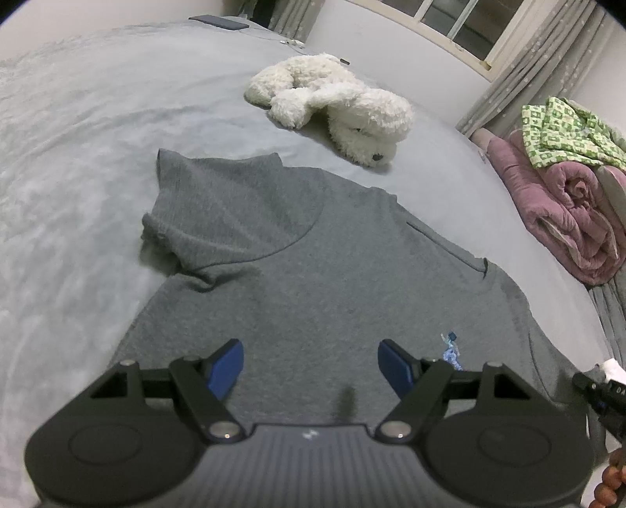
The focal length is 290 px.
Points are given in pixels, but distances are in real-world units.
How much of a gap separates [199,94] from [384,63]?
2.078m

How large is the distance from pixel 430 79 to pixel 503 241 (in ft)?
6.357

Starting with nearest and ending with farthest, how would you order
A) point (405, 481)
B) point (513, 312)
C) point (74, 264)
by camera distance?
point (405, 481) < point (74, 264) < point (513, 312)

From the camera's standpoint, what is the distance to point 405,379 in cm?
10.6

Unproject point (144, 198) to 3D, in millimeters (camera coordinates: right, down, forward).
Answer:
(-138, -63, 210)

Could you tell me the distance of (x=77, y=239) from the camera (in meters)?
0.161

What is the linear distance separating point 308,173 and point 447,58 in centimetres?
220.5

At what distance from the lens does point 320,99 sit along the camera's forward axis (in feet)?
1.148

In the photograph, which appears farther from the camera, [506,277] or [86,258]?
[506,277]

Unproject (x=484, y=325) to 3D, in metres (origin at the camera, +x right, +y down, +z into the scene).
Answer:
(0.200, 0.059, 0.289)

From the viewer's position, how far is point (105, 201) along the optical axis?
0.190 m

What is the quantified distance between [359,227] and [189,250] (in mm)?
177

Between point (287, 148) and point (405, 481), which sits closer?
point (405, 481)

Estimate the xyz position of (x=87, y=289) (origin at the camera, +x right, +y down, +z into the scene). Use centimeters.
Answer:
(-14.3, 1.0, 14.8)

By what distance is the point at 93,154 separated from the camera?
0.690ft

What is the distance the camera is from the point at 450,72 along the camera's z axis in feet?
5.290

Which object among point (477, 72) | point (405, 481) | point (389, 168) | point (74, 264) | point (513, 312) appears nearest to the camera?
point (405, 481)

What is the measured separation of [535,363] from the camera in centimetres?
29.7

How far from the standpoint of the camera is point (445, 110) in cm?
181.2

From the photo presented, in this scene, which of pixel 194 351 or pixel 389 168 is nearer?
pixel 194 351

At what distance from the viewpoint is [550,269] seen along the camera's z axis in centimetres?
57.0

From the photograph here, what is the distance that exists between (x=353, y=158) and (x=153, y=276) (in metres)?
0.327

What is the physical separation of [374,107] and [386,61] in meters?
2.038
